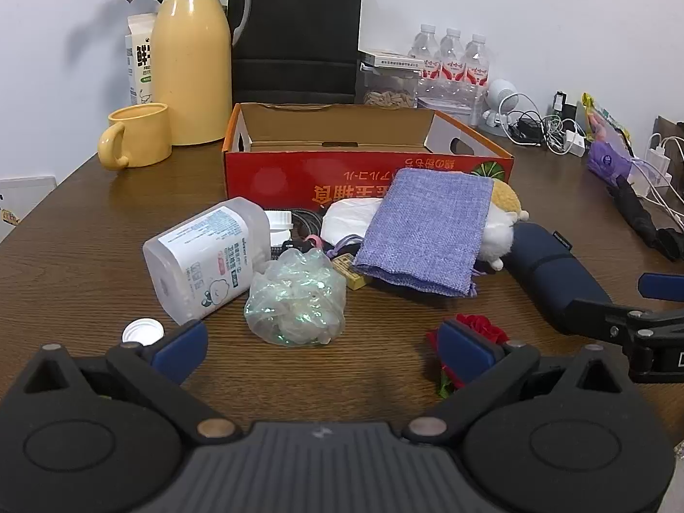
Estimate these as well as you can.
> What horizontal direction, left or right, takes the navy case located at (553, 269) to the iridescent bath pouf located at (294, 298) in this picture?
Left.
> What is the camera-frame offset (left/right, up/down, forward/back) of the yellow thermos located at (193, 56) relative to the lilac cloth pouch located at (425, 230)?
27.5 centimetres to the left, 26.2 centimetres up, 19.5 centimetres forward.
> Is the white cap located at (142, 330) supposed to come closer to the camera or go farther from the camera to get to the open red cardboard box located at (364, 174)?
Farther.
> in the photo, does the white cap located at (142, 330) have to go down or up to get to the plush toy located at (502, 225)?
Up.
